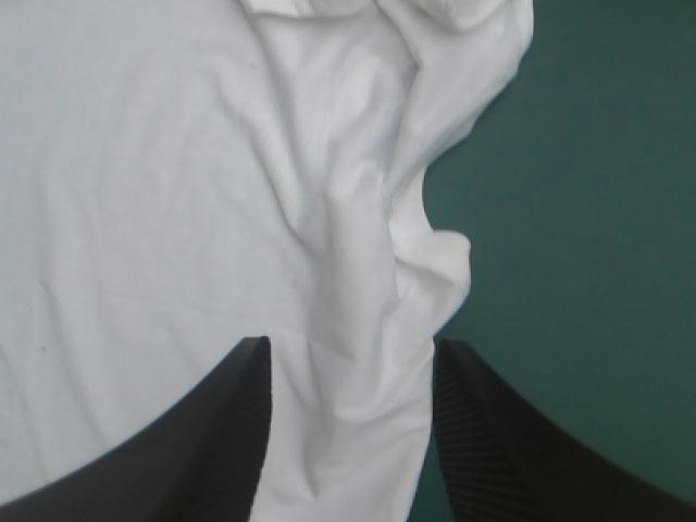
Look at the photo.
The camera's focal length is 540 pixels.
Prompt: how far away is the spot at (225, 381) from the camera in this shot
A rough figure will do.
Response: Approximately 96 mm.

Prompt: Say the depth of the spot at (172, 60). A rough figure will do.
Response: Approximately 352 mm.

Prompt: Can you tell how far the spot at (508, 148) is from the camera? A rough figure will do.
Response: Approximately 328 mm.

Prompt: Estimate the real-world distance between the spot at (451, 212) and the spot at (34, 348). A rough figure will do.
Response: Approximately 275 mm.

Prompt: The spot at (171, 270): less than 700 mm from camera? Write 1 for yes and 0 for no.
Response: 1

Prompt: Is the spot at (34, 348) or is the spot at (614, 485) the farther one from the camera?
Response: The spot at (34, 348).

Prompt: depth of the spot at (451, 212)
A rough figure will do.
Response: Approximately 327 mm.

